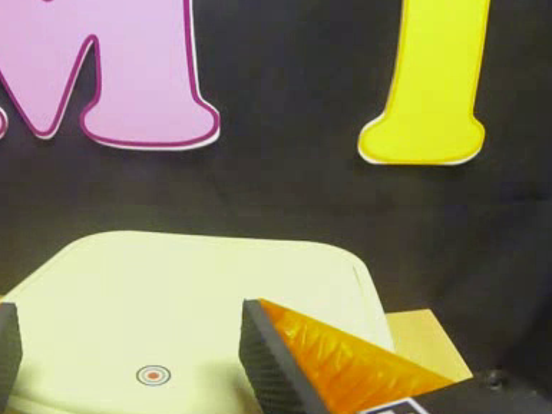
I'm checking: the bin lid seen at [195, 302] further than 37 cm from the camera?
no
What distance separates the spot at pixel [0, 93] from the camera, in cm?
40.6 cm
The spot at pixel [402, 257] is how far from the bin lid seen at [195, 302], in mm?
427 mm
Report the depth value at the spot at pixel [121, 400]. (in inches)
5.8 in
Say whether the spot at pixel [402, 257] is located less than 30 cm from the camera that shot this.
no
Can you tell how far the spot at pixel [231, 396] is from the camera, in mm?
160 mm
